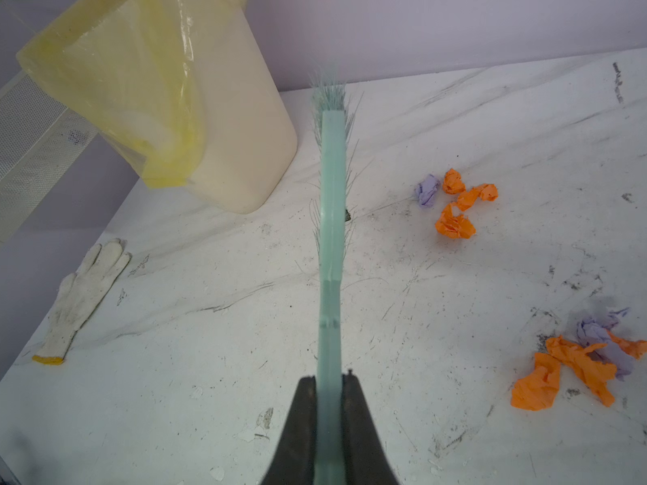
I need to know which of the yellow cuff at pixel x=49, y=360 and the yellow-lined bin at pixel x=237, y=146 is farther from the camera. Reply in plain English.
The yellow cuff, it's more distant.

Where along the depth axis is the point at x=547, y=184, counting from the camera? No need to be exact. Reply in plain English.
It's about 30 centimetres away.

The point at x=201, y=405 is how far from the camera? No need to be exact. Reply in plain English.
Estimated at 33 centimetres.

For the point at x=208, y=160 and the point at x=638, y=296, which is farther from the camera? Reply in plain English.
That would be the point at x=208, y=160.

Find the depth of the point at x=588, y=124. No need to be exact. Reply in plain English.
Close to 32 centimetres.

